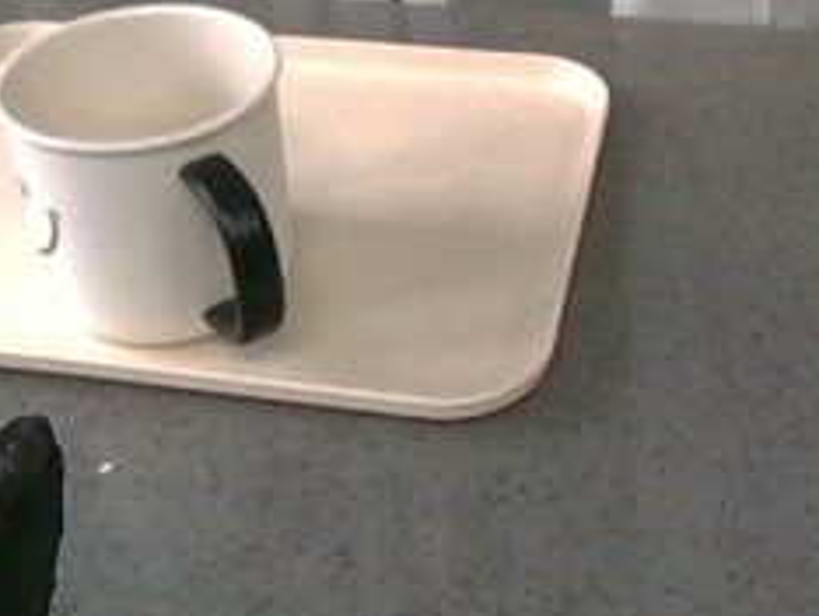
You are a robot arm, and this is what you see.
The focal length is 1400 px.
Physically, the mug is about twelve centimetres in length.
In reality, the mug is nine centimetres wide.
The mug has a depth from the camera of forty-four centimetres.
